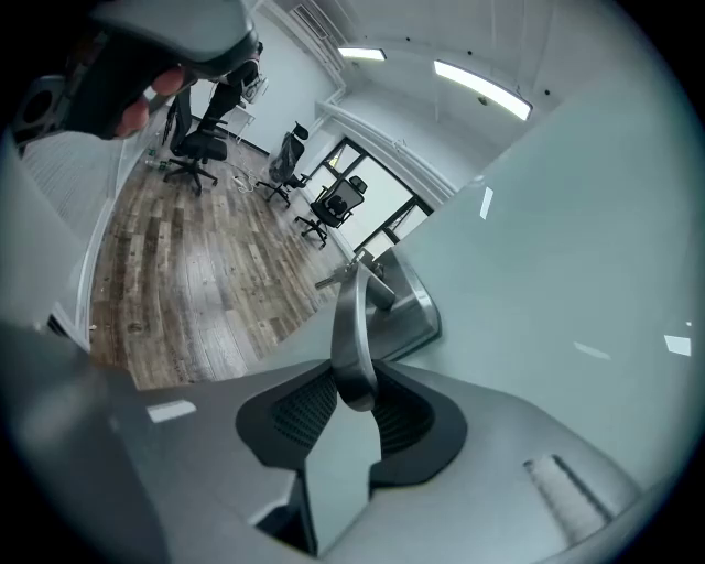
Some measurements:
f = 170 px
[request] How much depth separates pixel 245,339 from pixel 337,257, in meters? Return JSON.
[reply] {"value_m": 1.69}
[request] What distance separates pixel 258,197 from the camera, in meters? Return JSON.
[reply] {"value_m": 2.00}
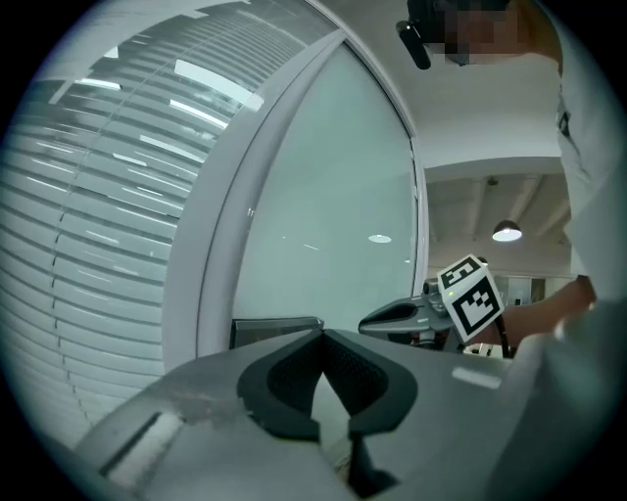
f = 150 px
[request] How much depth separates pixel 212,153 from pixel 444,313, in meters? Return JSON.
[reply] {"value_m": 0.04}
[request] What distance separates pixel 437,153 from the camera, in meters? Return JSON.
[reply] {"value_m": 0.83}
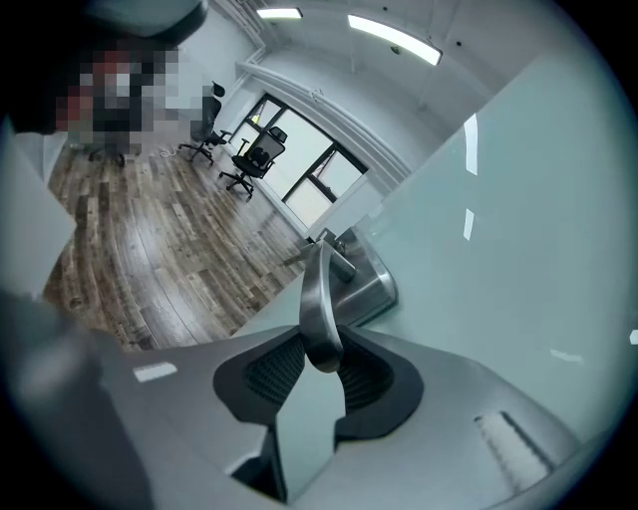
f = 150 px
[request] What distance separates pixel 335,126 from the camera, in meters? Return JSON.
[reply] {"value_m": 2.08}
